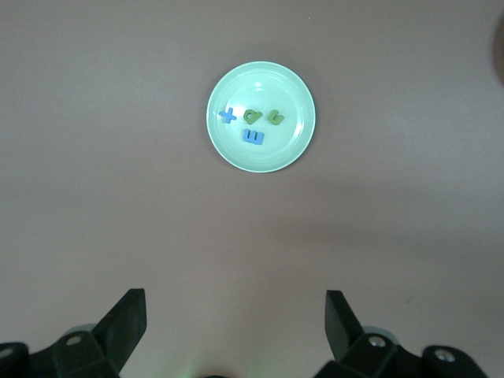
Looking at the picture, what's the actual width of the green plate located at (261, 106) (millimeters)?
201 millimeters
